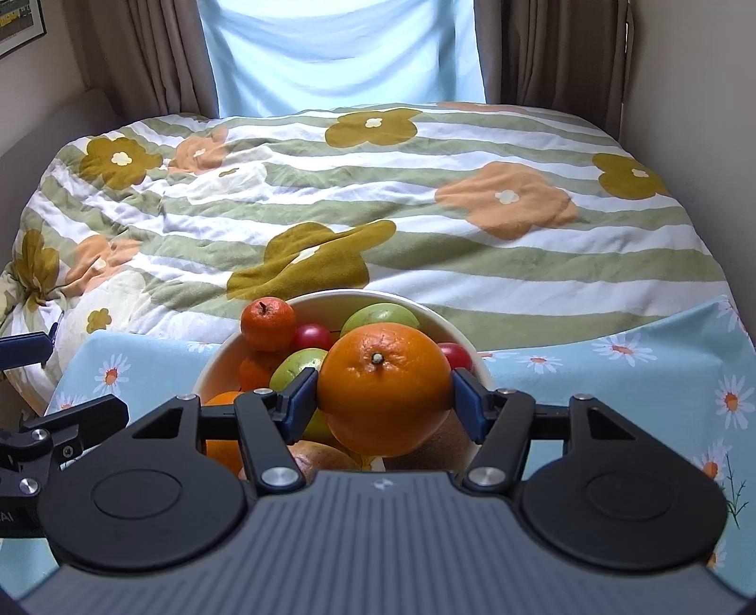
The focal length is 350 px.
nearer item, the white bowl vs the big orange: The big orange.
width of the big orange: 5 centimeters.
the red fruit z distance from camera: 24 centimeters.
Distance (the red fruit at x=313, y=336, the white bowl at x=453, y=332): 10 centimeters.
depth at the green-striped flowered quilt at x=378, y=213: 68 centimeters.
